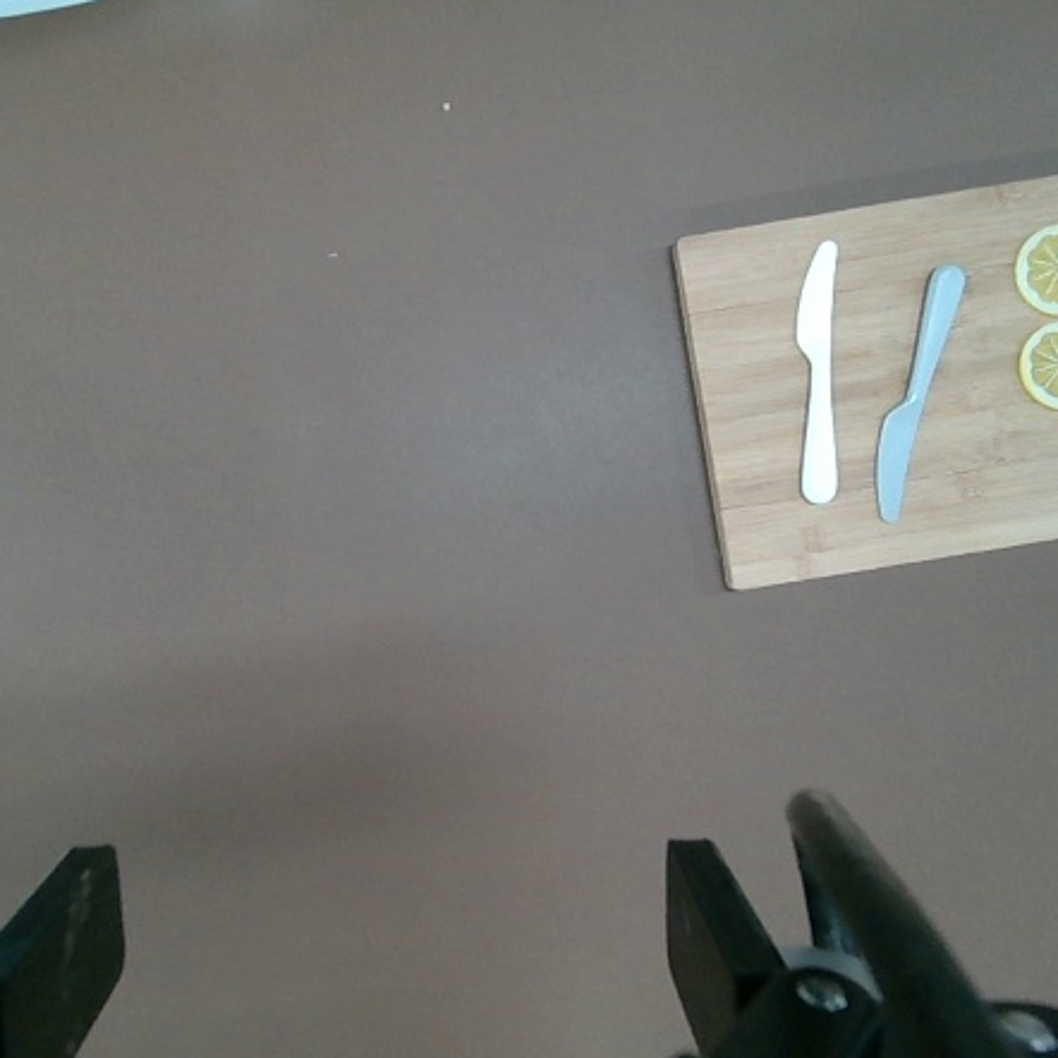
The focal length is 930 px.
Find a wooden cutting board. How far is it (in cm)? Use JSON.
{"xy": [1008, 472], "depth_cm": 61.4}
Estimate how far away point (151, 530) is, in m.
0.64
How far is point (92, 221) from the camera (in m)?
0.64
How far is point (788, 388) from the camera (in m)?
0.62
